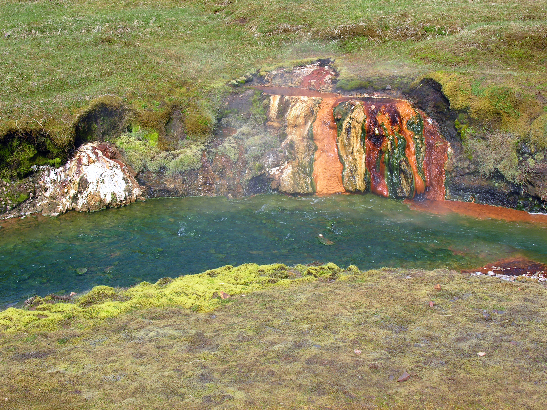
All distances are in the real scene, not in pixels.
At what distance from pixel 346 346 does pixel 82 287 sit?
338 inches

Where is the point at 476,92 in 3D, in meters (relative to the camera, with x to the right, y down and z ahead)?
(10.52, -5.80, 19.27)

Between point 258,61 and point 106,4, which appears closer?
point 258,61

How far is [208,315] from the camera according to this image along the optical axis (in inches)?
382

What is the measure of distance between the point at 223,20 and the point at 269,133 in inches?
741

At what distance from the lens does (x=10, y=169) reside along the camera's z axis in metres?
17.4

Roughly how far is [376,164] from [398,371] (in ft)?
46.3

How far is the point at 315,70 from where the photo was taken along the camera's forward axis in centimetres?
2481

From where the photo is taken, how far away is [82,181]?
17.6m

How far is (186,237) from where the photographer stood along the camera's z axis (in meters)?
15.0

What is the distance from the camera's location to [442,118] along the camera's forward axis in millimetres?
19969

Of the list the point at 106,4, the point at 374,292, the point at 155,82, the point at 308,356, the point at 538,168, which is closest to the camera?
the point at 308,356

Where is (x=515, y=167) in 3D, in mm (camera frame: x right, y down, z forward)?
(11202, -1736, 17219)

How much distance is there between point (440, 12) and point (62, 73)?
92.6 feet

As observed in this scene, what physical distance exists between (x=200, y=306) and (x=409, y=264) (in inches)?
294

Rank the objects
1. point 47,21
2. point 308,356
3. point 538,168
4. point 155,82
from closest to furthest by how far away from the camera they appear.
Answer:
point 308,356
point 538,168
point 155,82
point 47,21

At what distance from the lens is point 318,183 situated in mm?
19453

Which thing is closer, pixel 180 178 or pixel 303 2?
pixel 180 178

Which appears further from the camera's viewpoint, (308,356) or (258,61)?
(258,61)

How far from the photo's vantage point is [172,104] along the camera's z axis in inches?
873

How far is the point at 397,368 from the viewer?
22.1ft

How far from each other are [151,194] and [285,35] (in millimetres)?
19013

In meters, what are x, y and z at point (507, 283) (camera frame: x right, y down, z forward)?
(6.92, 2.32, 11.04)
